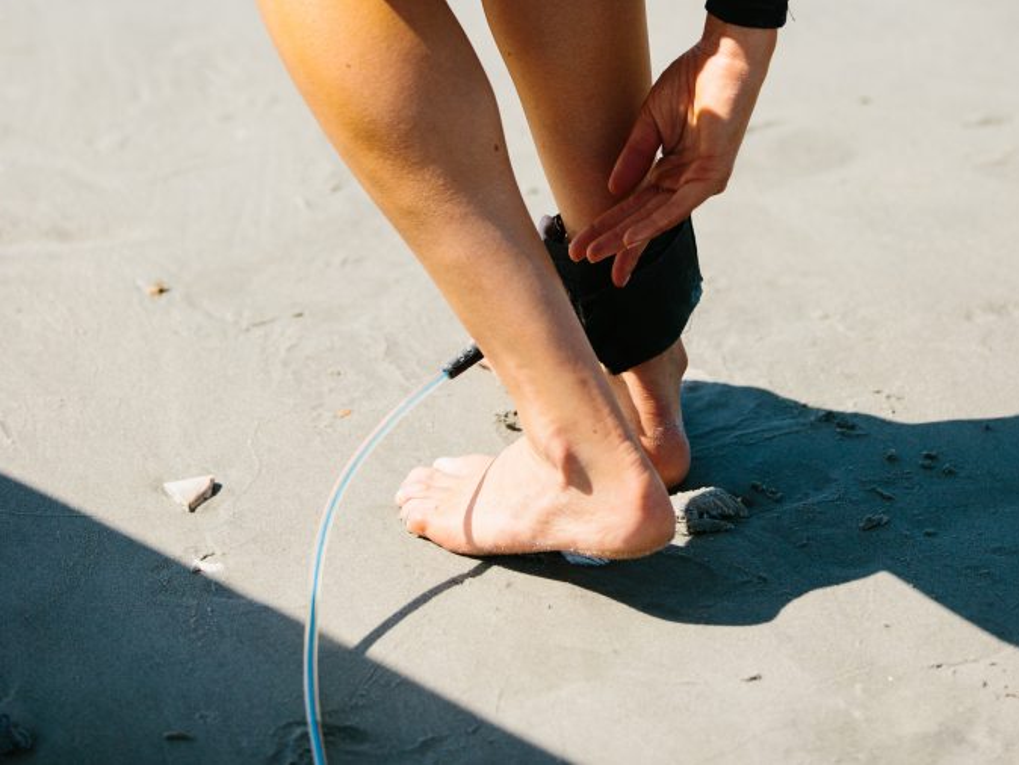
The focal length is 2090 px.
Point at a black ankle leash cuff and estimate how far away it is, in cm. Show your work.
Pixel: (634, 303)
Endpoints: (563, 286), (696, 304)
Apparent span = √((696 − 563)² + (304 − 286)²) = 134 px
Physical span ≈ 11.2 cm
Depth = focal length × physical span ÷ apparent span = 2090 × 11.2 ÷ 134 = 174.7 cm
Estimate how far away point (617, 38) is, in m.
1.698
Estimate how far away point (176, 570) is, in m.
1.673
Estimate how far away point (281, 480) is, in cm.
177.4
